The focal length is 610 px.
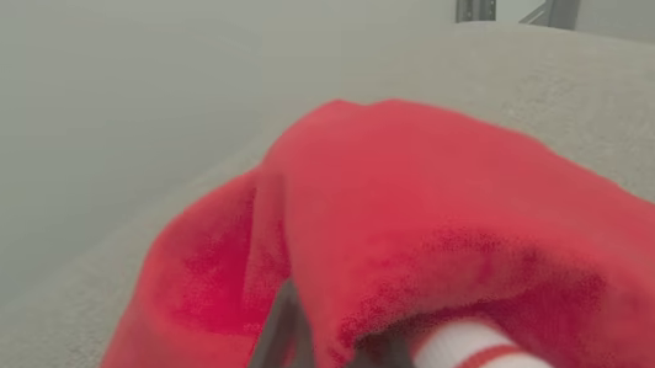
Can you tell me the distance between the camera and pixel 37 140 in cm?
52.5

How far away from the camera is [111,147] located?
0.584m

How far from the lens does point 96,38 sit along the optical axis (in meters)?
0.534

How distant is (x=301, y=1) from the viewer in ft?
2.317

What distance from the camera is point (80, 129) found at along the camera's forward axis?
21.76 inches

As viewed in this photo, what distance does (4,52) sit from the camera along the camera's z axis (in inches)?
18.81

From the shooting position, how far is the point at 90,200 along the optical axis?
0.586 m

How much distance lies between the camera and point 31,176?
532mm

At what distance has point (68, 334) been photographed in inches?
10.43
